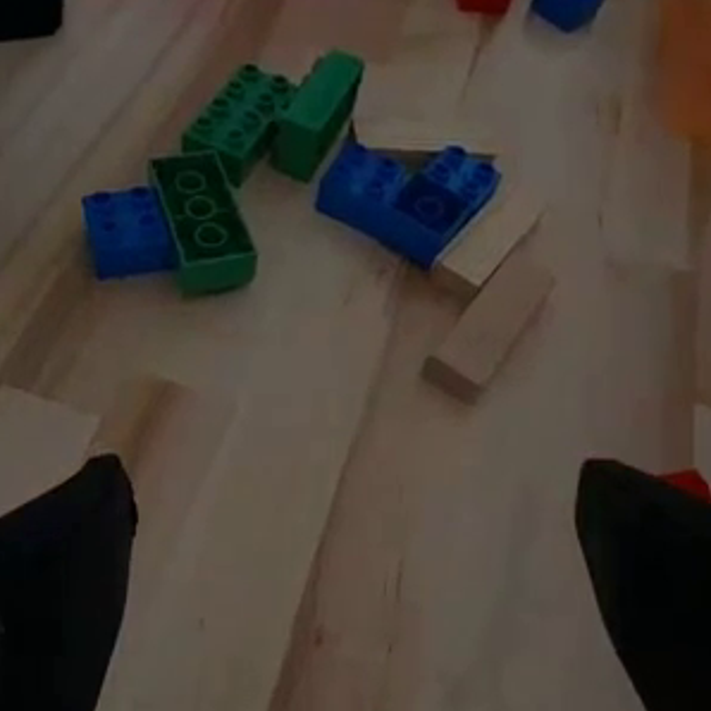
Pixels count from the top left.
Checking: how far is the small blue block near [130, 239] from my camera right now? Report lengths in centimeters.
32.0 cm
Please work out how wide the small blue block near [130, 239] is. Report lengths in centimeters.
3.3 cm
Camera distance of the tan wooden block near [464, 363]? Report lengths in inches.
12.4 in
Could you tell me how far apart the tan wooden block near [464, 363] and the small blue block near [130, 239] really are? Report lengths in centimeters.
14.6 cm
